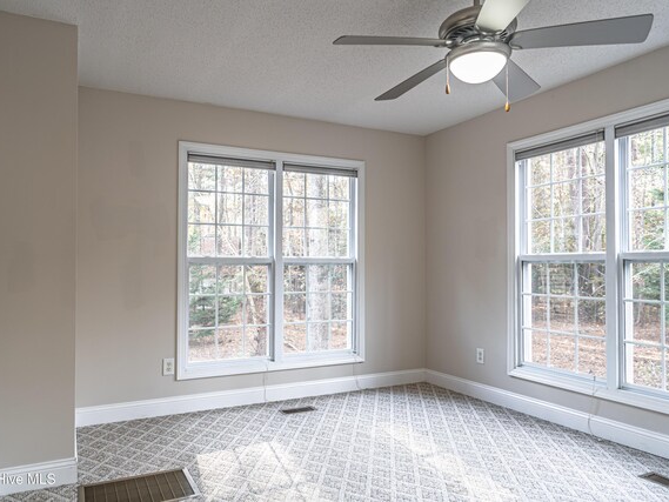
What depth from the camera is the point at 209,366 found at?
4.16 metres

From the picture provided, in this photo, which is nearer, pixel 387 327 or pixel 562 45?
pixel 562 45

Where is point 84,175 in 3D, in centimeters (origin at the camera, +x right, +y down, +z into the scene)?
(-188, -56, 368)

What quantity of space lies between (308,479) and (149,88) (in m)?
3.00

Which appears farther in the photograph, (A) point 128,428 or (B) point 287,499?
(A) point 128,428

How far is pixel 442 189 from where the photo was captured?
4996 mm

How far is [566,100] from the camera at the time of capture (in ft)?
12.3

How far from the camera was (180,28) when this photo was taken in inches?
112

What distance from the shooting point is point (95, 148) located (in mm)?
3723

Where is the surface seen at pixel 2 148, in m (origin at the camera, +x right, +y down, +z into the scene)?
(-1.78, -0.55, 2.62)

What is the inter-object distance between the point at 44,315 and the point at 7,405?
495 mm

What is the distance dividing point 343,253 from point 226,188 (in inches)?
52.2

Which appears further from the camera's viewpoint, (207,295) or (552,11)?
(207,295)

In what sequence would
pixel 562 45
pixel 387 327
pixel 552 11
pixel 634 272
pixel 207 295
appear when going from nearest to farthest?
pixel 562 45 < pixel 552 11 < pixel 634 272 < pixel 207 295 < pixel 387 327

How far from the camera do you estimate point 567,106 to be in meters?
3.76

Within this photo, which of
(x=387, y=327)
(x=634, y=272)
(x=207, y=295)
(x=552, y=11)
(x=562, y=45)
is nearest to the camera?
(x=562, y=45)

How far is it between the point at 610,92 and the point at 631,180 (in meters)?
0.63

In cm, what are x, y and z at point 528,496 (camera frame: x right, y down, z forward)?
(100, 127, 259)

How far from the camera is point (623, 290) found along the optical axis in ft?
11.2

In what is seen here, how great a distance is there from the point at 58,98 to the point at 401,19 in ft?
6.48

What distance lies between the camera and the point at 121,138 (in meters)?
3.82

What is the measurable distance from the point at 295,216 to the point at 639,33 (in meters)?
3.06

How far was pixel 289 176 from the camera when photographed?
4.58 metres
